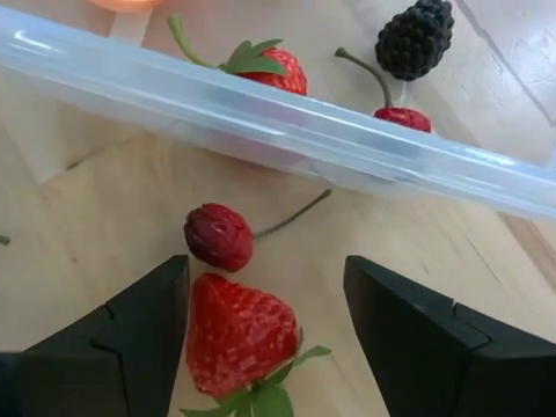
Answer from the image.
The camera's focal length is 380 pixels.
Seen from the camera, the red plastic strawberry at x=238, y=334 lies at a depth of 98mm.
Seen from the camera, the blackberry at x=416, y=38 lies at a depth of 129mm.
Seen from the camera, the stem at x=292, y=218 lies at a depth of 131mm.
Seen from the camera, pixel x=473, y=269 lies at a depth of 138mm.
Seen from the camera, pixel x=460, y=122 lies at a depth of 151mm.
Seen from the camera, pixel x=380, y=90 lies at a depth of 147mm.
